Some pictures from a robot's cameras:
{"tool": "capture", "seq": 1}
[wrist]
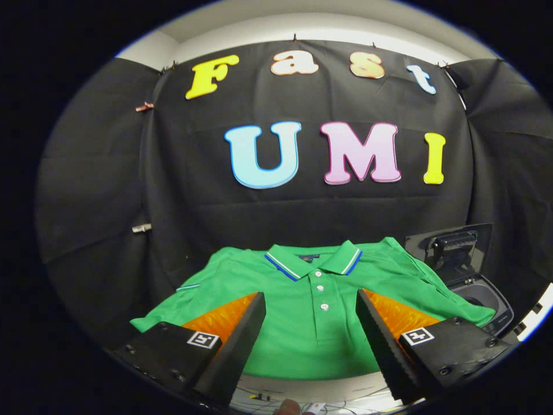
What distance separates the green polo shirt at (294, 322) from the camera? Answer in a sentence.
The camera depth at the green polo shirt at (294, 322) is 18.0 cm.

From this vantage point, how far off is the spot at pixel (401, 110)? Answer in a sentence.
Relative to the camera, the spot at pixel (401, 110) sits at a depth of 68.7 cm.

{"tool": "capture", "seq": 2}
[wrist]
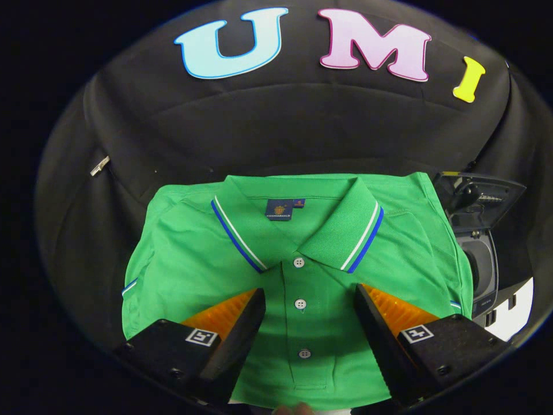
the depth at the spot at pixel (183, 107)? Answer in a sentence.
From the viewpoint of this photo, the spot at pixel (183, 107) is 52.4 cm away.

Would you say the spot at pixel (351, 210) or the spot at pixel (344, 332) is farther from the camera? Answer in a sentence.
Between the spot at pixel (351, 210) and the spot at pixel (344, 332), the one lying at greater depth is the spot at pixel (351, 210).

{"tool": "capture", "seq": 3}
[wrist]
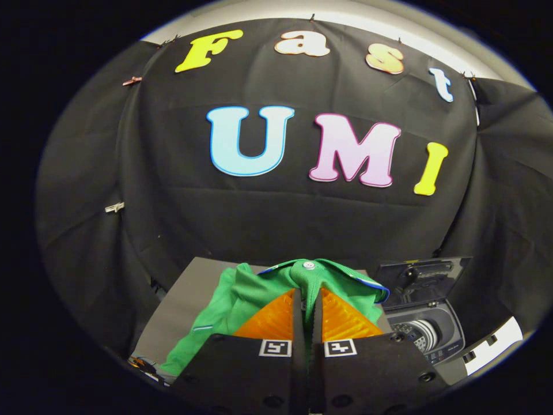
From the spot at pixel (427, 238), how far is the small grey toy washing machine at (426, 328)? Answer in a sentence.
Between the spot at pixel (427, 238) and the small grey toy washing machine at (426, 328), the distance is 65.0 cm.

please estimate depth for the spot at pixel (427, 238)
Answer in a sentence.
The photo places the spot at pixel (427, 238) at a depth of 83.0 cm.

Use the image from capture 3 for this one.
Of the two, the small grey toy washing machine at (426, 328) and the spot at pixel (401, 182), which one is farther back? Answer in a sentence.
Of the small grey toy washing machine at (426, 328) and the spot at pixel (401, 182), the camera is farther from the spot at pixel (401, 182).

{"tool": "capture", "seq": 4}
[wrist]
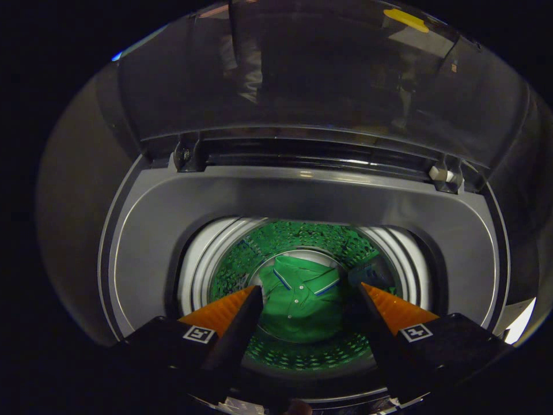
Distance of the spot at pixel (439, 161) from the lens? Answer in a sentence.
The camera's distance to the spot at pixel (439, 161) comes out to 11.6 cm.

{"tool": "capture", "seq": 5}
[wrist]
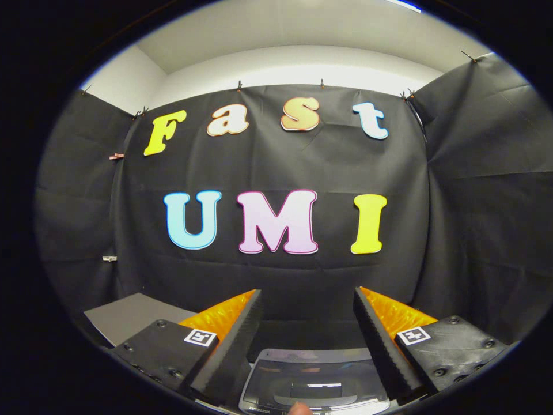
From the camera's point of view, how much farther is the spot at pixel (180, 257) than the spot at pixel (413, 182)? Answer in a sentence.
The extra depth of the spot at pixel (180, 257) over the spot at pixel (413, 182) is 11.5 cm.

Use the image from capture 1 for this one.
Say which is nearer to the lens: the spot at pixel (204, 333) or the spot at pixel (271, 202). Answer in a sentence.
Of the spot at pixel (204, 333) and the spot at pixel (271, 202), the shallower in depth is the spot at pixel (204, 333).

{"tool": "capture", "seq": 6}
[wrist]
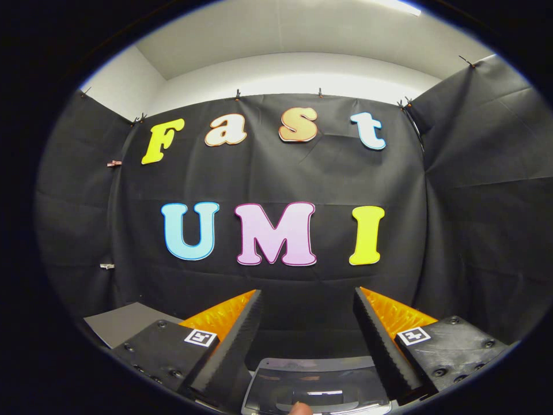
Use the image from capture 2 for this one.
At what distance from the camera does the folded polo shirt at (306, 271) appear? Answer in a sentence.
The z-distance from the camera to the folded polo shirt at (306, 271) is 17.8 cm.

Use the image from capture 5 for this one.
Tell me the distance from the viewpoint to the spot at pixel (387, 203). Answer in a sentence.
The photo places the spot at pixel (387, 203) at a depth of 74.5 cm.

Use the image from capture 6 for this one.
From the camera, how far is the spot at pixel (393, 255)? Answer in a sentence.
From the lens, the spot at pixel (393, 255) is about 72.5 cm away.

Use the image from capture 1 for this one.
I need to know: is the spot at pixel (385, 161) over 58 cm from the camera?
yes

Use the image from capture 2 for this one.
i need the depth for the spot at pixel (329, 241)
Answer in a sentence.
The range from the camera to the spot at pixel (329, 241) is 18.5 cm.

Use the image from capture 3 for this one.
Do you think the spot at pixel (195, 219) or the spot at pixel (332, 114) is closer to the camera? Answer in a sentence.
Between the spot at pixel (195, 219) and the spot at pixel (332, 114), the one closer to the camera is the spot at pixel (332, 114).

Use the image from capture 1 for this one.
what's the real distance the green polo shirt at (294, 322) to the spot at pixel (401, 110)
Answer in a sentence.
Going straight from the green polo shirt at (294, 322) to the spot at pixel (401, 110) covers 107.7 cm.

